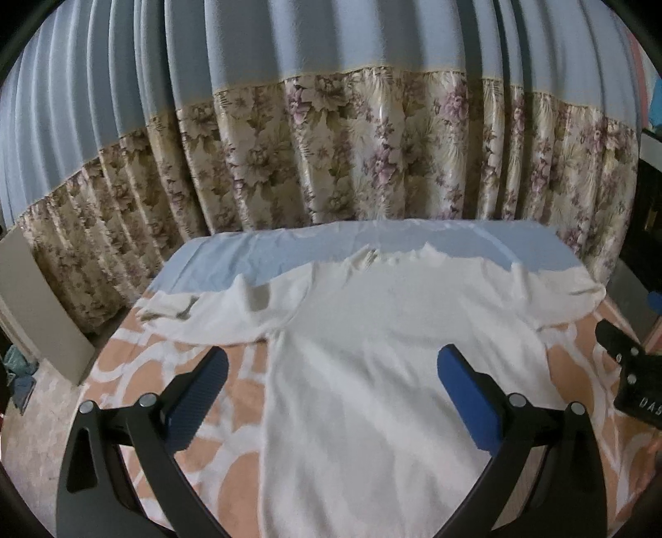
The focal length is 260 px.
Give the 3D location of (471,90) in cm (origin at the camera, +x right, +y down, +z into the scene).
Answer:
(41.4, -53.8, 52.4)

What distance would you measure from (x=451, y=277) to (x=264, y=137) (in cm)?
66.2

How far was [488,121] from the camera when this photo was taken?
54.3 cm

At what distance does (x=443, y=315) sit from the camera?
0.341 meters

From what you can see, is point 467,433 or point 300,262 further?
point 300,262

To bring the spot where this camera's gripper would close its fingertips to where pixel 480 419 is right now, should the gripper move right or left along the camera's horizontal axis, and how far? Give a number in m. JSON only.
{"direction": "right", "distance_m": 0.051}

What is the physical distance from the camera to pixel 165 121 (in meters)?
0.574

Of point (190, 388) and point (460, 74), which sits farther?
point (460, 74)

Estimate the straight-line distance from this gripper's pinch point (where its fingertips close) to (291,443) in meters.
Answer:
0.173

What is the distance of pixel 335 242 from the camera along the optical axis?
54.6cm

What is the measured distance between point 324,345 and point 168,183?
0.747 m

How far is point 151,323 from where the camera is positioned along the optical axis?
0.386 meters

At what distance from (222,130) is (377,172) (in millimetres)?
467

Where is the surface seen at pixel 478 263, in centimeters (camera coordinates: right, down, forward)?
(26.9, -1.5, 41.3)

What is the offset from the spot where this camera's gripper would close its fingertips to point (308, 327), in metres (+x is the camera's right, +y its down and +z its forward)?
(-0.033, 0.044, 0.224)

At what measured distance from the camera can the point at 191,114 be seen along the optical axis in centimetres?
59.3

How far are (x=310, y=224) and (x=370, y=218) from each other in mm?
207

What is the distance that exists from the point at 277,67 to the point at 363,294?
694mm

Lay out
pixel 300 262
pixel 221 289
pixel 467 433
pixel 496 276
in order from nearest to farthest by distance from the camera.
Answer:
1. pixel 467 433
2. pixel 496 276
3. pixel 221 289
4. pixel 300 262

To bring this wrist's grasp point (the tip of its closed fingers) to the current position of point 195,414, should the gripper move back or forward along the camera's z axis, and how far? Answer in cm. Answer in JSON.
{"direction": "back", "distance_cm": 5.8}

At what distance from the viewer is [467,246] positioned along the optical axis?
48.6 cm

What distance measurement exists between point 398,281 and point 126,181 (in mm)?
1046

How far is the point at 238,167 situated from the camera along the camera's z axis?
26.11 inches

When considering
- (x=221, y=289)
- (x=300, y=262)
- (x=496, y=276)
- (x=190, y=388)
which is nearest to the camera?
(x=190, y=388)

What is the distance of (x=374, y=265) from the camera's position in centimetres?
46.0

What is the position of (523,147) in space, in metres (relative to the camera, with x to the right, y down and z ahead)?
(0.587, -0.381, 0.544)

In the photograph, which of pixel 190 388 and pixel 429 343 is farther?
pixel 429 343
